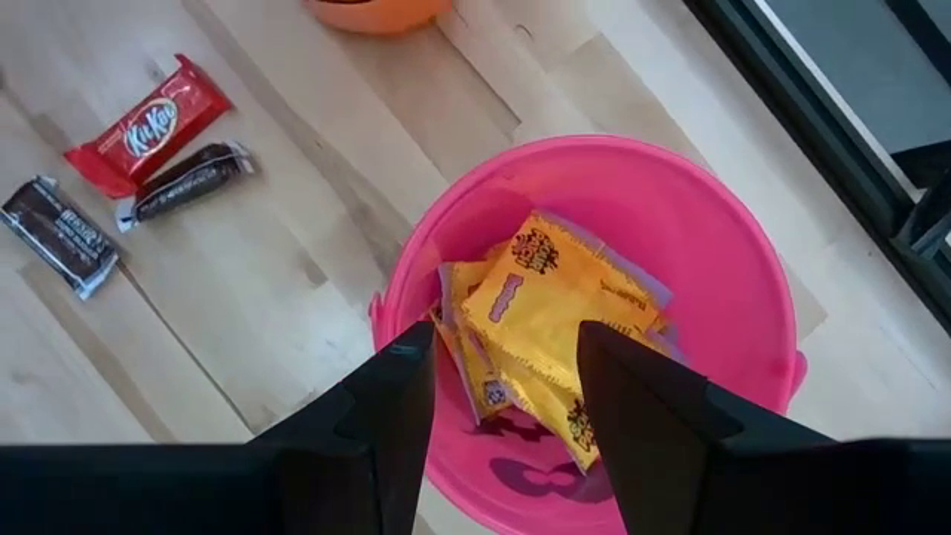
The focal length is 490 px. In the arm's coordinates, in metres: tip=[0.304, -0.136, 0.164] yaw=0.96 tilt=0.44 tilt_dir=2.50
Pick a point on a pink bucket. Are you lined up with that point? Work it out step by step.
Pink bucket: at (605, 180)
Spot straight below the gripper: (493, 324)
Gap right in the image ≈ 0.042 m
Gap up in the image ≈ 0.059 m
Image right, in the arm's axes = (cos(yaw), sin(yaw)) = (cos(0.96), sin(0.96)) = (0.574, 0.819)
Image up, in the arm's axes = (-sin(yaw), cos(yaw)) = (-0.819, 0.574)
Move = gap right · image right + gap up · image up = 0.042 · (0.574, 0.819) + 0.059 · (-0.819, 0.574) = (-0.024, 0.068) m
New position = tip + move = (0.304, -0.136) + (-0.024, 0.068) = (0.280, -0.068) m
Distance to move = √((-0.024)² + 0.068²) = 0.072 m
Lined up (within 0.02 m)? 0.072 ≥ 0.02, so no
